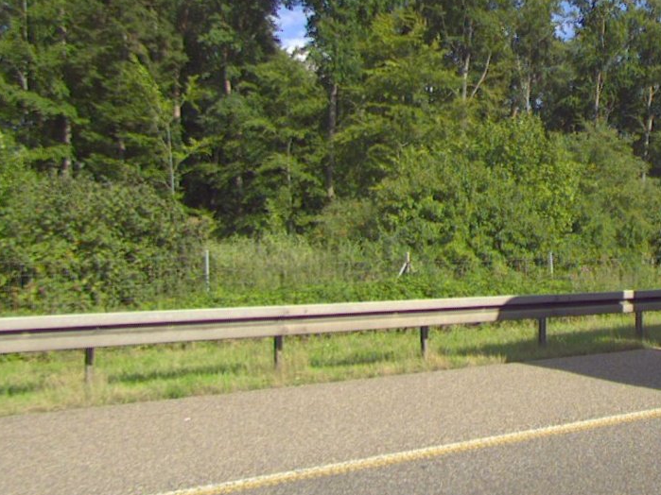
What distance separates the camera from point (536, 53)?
7742 centimetres

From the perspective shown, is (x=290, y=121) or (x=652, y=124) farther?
(x=652, y=124)

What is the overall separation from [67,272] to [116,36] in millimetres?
44347

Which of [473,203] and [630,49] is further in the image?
[630,49]

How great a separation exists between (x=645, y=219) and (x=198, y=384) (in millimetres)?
17745

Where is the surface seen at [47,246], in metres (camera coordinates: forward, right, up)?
(16.60, -4.62, 0.02)

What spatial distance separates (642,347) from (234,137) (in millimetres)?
57720

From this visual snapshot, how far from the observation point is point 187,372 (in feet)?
32.0

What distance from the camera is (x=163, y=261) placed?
18.1 m

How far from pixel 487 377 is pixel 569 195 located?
55.2 ft

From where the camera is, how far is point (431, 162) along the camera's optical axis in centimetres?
2413

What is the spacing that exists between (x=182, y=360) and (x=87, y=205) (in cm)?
584

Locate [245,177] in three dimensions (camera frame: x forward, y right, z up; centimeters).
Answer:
(6855, -580, 482)

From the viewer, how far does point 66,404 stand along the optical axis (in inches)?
344

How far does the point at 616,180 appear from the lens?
26.2 meters

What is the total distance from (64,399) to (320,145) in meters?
48.7

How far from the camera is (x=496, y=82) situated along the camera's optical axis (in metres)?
69.3

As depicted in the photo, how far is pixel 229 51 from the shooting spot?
66.1 meters

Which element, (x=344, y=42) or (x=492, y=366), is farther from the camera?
(x=344, y=42)

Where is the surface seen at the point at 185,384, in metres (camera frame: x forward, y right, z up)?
(9.29, -1.33, -1.25)

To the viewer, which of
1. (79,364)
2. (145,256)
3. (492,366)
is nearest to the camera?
(492,366)

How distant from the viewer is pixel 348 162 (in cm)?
6055

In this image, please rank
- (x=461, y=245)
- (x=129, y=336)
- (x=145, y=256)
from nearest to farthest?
(x=129, y=336)
(x=145, y=256)
(x=461, y=245)
